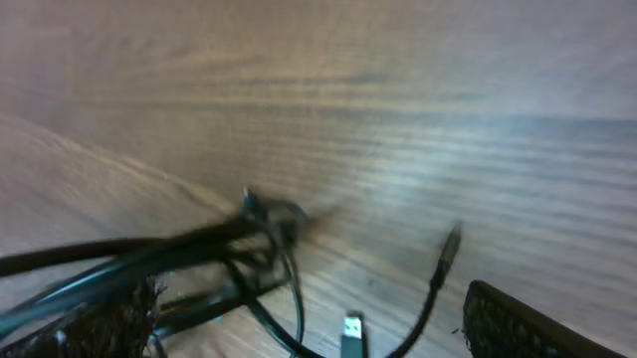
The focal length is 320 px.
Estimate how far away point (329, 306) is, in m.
0.23
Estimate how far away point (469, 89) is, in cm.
20.9
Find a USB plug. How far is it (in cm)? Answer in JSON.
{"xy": [350, 333], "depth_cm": 22.3}
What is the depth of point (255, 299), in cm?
25.5
